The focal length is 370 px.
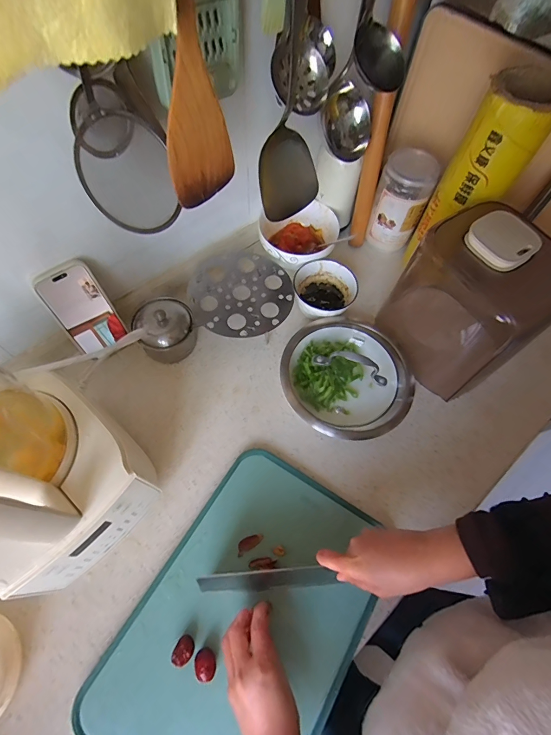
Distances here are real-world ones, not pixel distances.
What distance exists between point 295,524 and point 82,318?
41.8cm

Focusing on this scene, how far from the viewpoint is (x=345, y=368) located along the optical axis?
1.887 ft

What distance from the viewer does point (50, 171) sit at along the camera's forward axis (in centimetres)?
44.1

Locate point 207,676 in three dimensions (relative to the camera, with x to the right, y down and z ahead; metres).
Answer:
(-0.074, 0.337, 0.392)

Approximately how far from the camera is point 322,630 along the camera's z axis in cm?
42.6

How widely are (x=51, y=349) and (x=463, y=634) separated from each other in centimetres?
64.4

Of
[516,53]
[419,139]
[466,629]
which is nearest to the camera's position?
[466,629]

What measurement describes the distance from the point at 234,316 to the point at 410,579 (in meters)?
0.416

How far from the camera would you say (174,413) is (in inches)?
21.89

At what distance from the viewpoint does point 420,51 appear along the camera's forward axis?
1.922 ft

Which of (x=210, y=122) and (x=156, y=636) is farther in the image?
(x=156, y=636)

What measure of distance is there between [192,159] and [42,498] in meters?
0.360

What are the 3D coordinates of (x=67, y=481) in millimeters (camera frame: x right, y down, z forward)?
(-212, 117, 374)

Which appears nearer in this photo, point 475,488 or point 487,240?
point 487,240

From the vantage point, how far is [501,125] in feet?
1.447

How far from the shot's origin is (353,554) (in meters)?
0.383

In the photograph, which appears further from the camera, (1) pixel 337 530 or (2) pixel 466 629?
(1) pixel 337 530

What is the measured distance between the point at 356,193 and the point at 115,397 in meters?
0.532

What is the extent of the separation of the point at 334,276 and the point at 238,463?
36.1 cm

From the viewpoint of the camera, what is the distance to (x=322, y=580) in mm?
442

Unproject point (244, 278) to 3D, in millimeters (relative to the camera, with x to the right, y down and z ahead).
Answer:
(-51, -147, 613)

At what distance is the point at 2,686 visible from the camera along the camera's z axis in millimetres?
381

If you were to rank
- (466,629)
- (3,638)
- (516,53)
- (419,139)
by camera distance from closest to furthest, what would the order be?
(466,629), (3,638), (516,53), (419,139)
